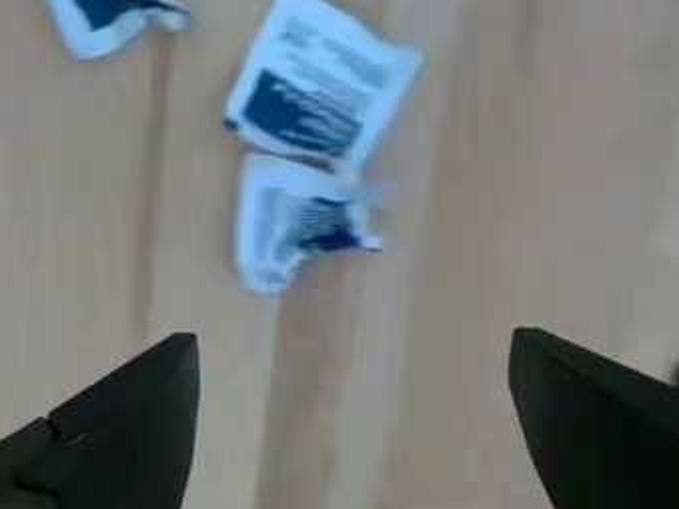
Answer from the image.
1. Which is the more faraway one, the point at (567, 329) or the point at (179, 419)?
The point at (567, 329)
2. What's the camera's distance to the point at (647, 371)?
25.7 centimeters
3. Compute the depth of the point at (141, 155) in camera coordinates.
18.6 centimeters
